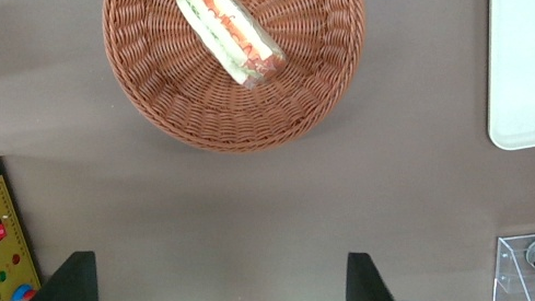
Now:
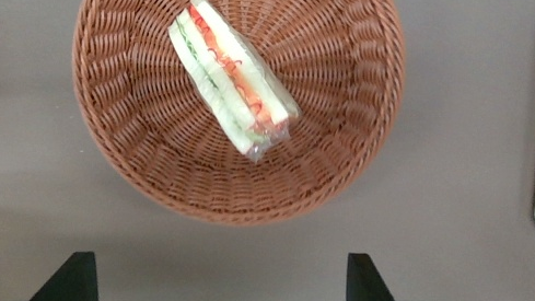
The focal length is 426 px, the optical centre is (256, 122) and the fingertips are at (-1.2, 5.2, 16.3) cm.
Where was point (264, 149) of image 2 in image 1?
[257, 82]
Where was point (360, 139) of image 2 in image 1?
[335, 75]
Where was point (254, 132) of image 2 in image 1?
[247, 67]
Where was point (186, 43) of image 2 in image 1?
[190, 7]
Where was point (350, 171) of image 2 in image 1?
[329, 101]
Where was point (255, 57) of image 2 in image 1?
[245, 13]
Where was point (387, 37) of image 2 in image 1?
out of view
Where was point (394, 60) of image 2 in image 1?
[355, 8]
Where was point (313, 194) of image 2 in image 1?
[301, 122]
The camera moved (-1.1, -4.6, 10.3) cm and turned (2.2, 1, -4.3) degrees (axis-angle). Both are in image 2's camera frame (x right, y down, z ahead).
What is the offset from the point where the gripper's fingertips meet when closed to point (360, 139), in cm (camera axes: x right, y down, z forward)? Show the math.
Same point in image 1: (335, 75)
Lens distortion: small
Without the rotation = (335, 75) rotated by (-2.2, -1, 4.3) degrees = (330, 97)
Parallax in y = 97 - 139 = -42 px
Pixels from centre = 97 - 122 = -25 px
Depth = (focal length * move down - pixels from centre * move ahead) / parallax = (426 * (-4.6) - (-25) * 10.3) / (-42) = (-1959.6 - (-257.5)) / (-42) = -1702.1 / (-42) = 40.5 cm
Right of the camera = (x - centre x) * depth / focal length = (360 - 256) * 40.5 / 426 = 9.9 cm
Down from the camera = (y - centre y) * depth / focal length = (139 - 122) * 40.5 / 426 = 1.6 cm
From the fingertips = (right, down, depth) - fingertips = (9.9, 1.6, 40.5) - (-1.2, 5.2, 16.3) = (11.1, -3.6, 24.2) cm
Between the fingers? no
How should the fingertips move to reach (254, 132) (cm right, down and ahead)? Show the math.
Same point in image 1: (247, 67)
Lens distortion: small
Without the rotation = (247, 67) rotated by (-2.2, -1, 4.3) degrees = (243, 83)
Parallax in y = 83 - 132 = -49 px
Pixels from centre = 83 - 122 = -39 px
Depth = (focal length * move down - pixels from centre * move ahead) / parallax = (426 * (-4.6) - (-39) * 10.3) / (-49) = (-1959.6 - (-401.7)) / (-49) = -1557.9 / (-49) = 31.8 cm
Right of the camera = (x - centre x) * depth / focal length = (254 - 256) * 31.8 / 426 = -0.1 cm
Down from the camera = (y - centre y) * depth / focal length = (132 - 122) * 31.8 / 426 = 0.7 cm
From the fingertips = (right, down, depth) - fingertips = (-0.1, 0.7, 31.8) - (-1.2, 5.2, 16.3) = (1.1, -4.5, 15.5) cm
Between the fingers? no
